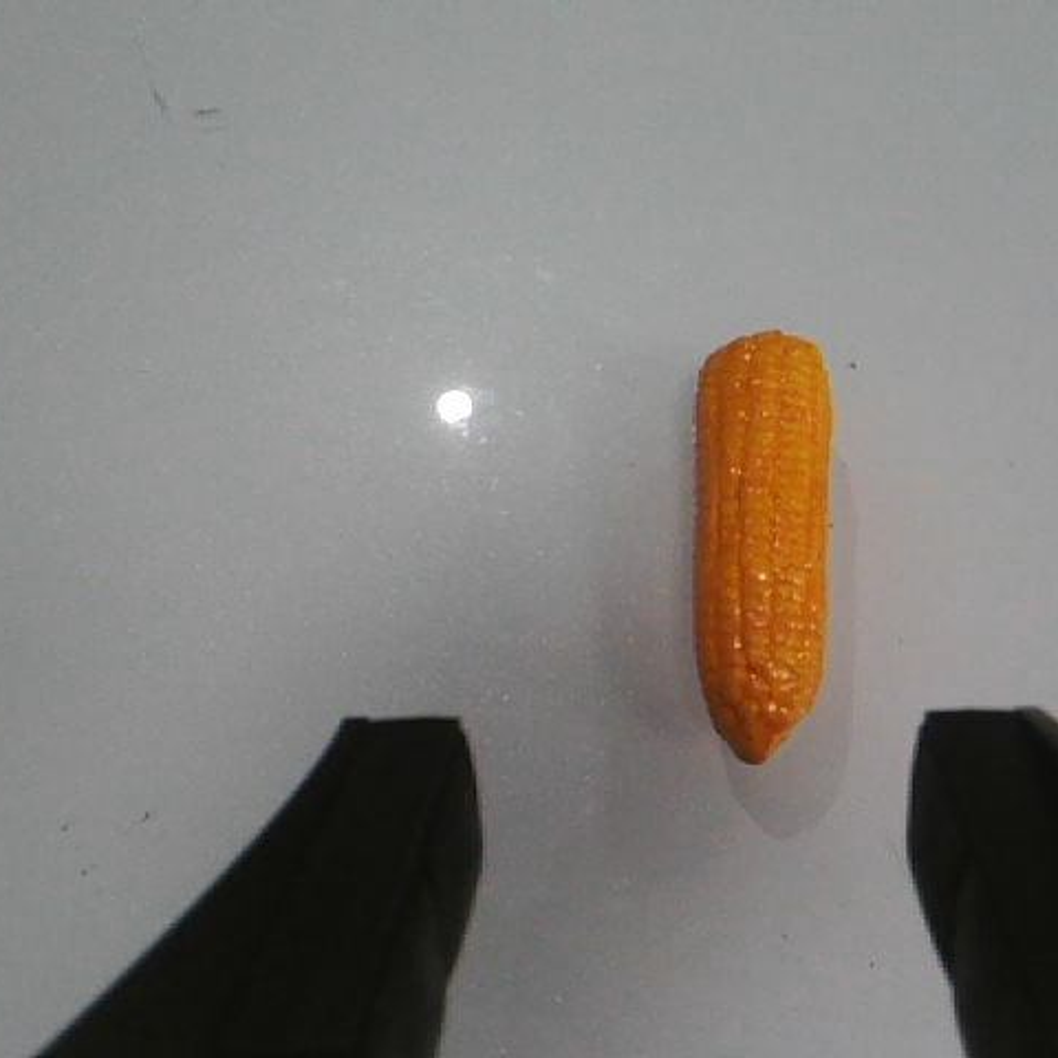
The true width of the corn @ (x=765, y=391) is 37 mm.
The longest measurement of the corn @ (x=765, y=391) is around 130 mm.
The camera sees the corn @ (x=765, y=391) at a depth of 328 mm.
